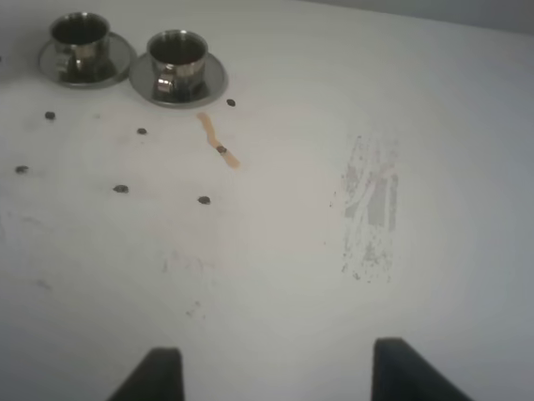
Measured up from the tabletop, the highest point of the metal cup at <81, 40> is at 0.04m.
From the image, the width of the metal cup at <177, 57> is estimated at 0.05m.
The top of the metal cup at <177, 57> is 0.04m above the tabletop.
